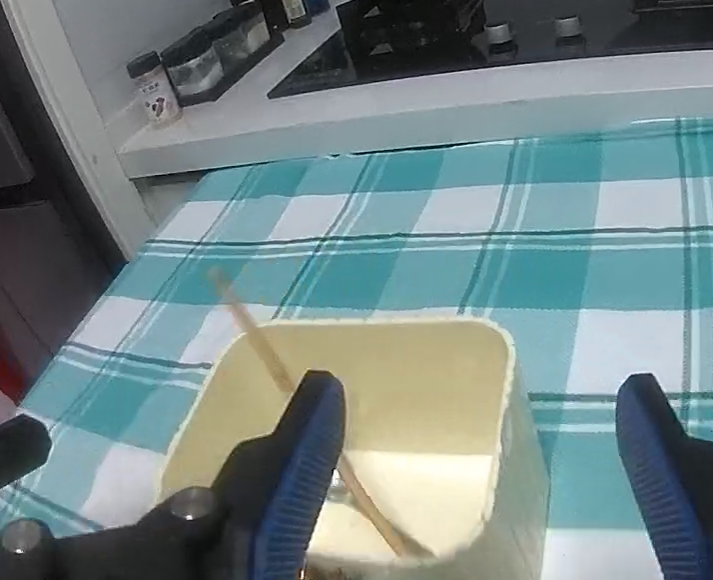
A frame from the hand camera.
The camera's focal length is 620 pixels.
point (439, 104) distance from viewpoint	64.5 cm.
z offset point (539, 75) from point (692, 116)	9.9 cm.
sensor-to-point (617, 248) distance	46.0 cm.
more remote of point (268, 64) and point (692, 12)	Point (268, 64).
depth at point (372, 326)	31.3 cm.
3D distance between point (617, 248) and point (692, 12)	42.1 cm.
